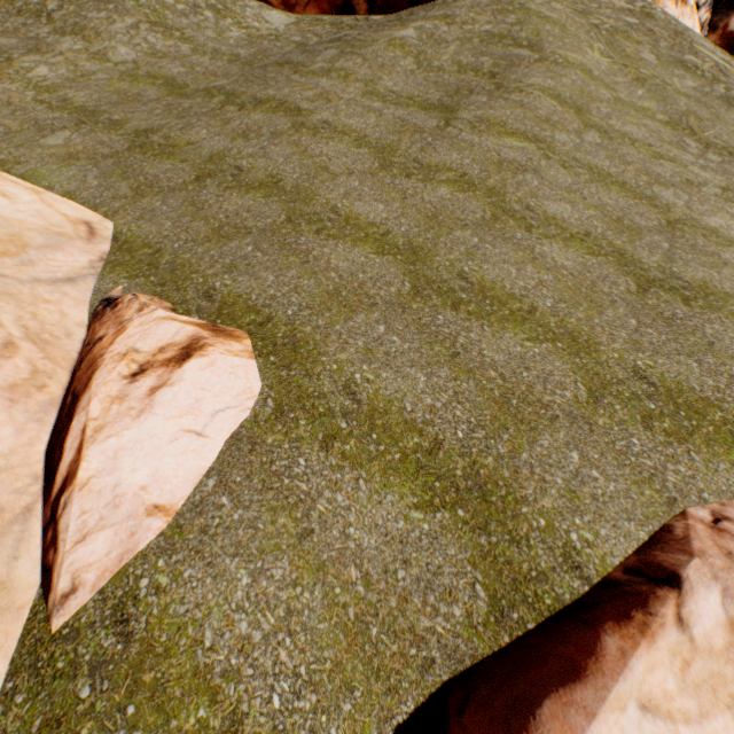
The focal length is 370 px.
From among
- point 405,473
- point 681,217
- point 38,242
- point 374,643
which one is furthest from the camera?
point 681,217

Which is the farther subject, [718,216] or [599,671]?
[718,216]

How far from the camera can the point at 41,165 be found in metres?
9.23

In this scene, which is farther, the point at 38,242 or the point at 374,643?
the point at 38,242

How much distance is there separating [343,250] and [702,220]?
29.0 ft

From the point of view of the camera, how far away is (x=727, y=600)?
10.8ft

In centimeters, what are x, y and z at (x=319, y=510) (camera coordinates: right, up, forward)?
(-50, -151, 384)

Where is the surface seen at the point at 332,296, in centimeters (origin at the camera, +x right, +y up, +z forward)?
(-56, 113, 587)

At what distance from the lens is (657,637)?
2.97 m

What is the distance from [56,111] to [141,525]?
1453 cm

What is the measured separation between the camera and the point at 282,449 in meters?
4.17

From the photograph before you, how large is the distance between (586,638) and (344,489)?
2.48 meters

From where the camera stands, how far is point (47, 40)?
14797 mm

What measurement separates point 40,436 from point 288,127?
922cm

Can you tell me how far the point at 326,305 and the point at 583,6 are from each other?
29.9 metres

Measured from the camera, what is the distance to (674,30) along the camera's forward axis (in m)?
25.8

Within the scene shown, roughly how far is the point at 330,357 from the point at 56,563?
350 centimetres

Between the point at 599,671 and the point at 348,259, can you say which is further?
the point at 348,259

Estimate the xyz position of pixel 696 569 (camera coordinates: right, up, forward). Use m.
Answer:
(3.04, -1.87, 3.39)

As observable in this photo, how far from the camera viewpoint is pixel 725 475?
4.55 metres

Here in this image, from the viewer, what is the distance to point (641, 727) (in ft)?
8.67

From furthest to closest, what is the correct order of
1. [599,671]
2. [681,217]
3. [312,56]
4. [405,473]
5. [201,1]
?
1. [201,1]
2. [312,56]
3. [681,217]
4. [405,473]
5. [599,671]

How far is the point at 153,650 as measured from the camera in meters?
2.99
